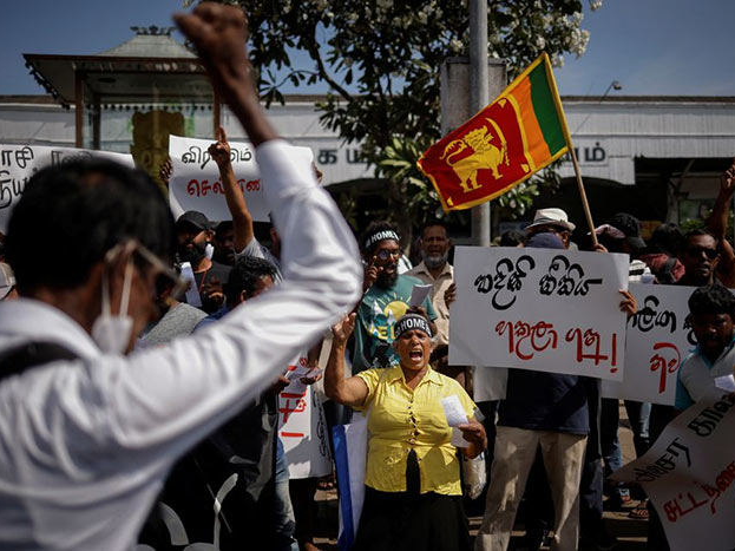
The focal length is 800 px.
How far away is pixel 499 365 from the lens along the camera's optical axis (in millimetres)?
5039

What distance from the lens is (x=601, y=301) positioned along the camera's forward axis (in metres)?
4.87

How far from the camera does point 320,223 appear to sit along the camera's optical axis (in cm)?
136

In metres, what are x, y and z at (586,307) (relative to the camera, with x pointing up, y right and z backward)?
(-0.20, 1.35, -4.91)

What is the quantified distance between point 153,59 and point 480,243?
4.88 m

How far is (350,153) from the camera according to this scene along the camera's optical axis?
2002 centimetres

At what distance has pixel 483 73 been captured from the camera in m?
6.52

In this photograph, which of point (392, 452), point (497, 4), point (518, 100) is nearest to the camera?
point (392, 452)

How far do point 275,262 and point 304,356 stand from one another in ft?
2.49

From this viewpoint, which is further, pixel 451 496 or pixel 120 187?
pixel 451 496

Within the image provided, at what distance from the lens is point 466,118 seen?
21.6ft

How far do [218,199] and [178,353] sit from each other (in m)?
5.69

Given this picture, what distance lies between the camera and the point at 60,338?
1184 millimetres

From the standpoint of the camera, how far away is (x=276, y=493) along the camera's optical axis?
4421 millimetres

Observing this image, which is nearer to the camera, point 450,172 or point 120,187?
point 120,187

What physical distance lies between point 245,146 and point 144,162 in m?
3.41

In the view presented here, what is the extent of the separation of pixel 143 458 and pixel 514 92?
4905 mm

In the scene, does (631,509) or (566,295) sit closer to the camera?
(566,295)

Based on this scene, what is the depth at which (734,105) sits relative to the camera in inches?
840

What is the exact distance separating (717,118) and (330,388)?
2010 centimetres

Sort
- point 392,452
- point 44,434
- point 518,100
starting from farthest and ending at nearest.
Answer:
point 518,100
point 392,452
point 44,434

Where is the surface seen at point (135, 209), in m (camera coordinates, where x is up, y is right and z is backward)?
(0.10, -0.37, -1.27)

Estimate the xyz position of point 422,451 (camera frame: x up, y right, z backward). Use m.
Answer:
(-0.97, 0.31, -4.43)
